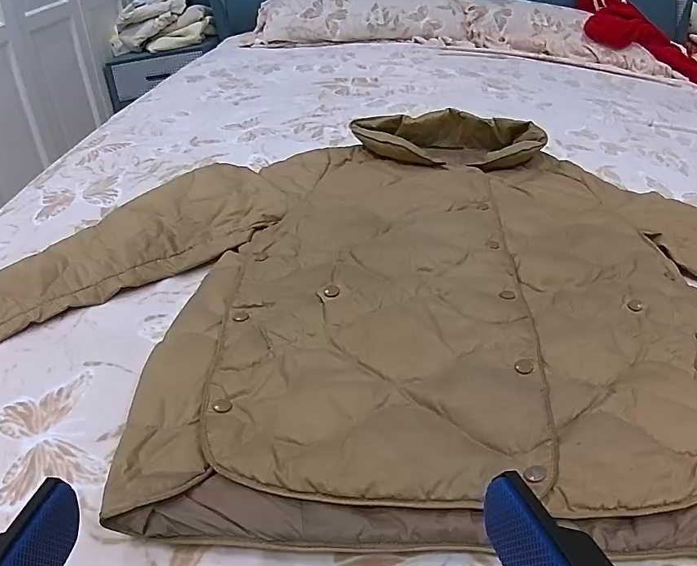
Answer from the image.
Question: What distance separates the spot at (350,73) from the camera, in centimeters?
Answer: Around 109 centimeters

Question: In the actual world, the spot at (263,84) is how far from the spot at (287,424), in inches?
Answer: Around 38 inches

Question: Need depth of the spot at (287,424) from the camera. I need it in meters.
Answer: Around 0.26 meters

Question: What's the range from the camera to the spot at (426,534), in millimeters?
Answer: Around 218 millimeters

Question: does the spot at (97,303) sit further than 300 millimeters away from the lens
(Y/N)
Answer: Y

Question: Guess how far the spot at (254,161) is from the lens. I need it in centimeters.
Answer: Around 71 centimeters

